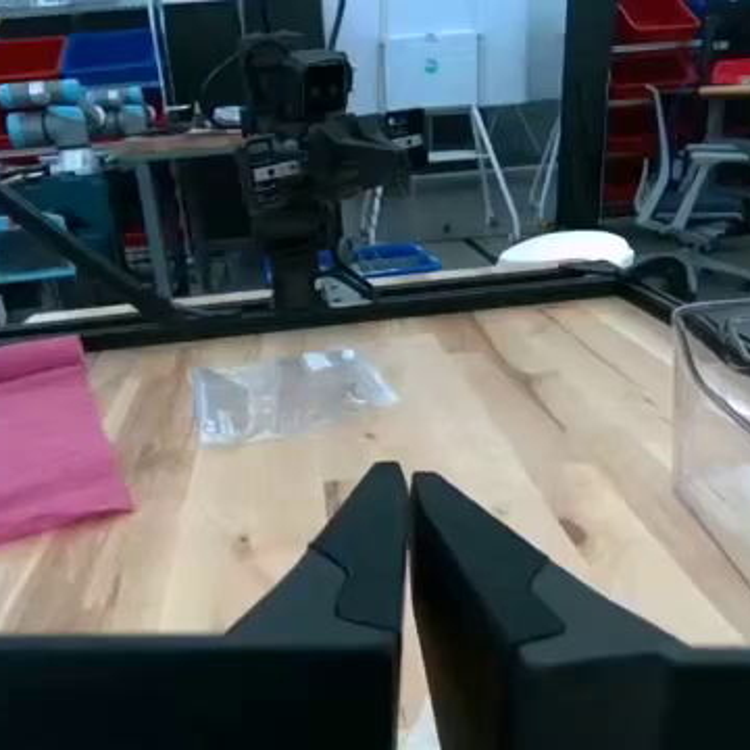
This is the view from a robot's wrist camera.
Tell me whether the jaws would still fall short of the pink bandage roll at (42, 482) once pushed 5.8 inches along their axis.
Yes
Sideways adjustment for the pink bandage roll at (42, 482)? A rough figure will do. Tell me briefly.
It's 9 inches left.
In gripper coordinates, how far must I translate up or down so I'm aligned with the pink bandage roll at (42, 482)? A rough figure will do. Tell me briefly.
The gripper should go 7 inches down.
